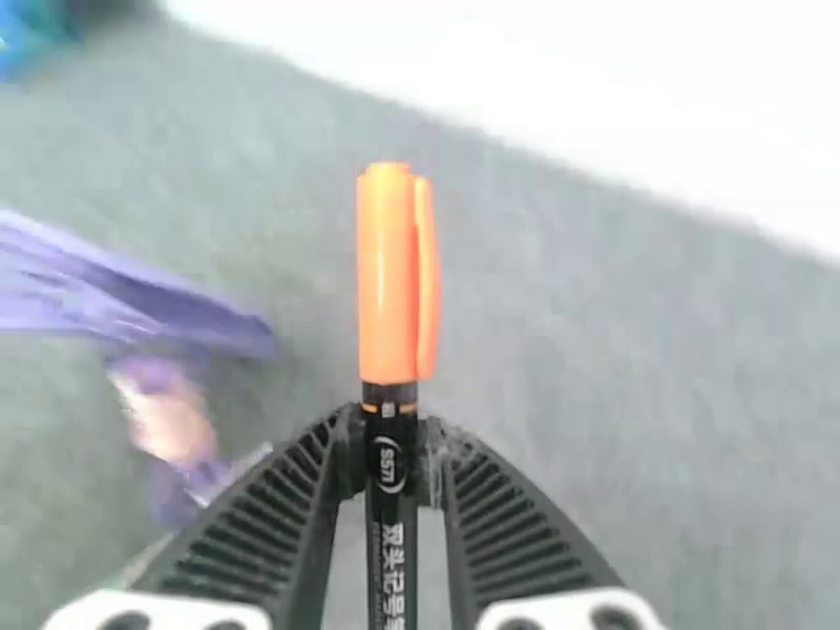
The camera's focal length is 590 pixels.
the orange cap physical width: 16 mm
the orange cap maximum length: 42 mm
